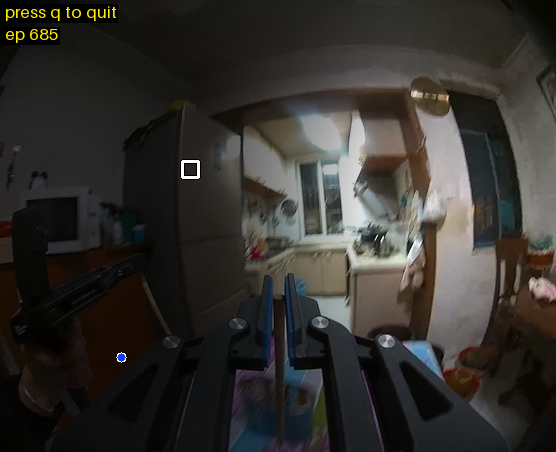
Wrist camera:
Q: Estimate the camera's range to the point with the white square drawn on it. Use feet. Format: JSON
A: {"answer_ft": 3.1}
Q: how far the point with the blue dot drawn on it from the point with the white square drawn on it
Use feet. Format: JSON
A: {"answer_ft": 3.3}
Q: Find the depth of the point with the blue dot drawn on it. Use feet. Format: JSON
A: {"answer_ft": 2.2}
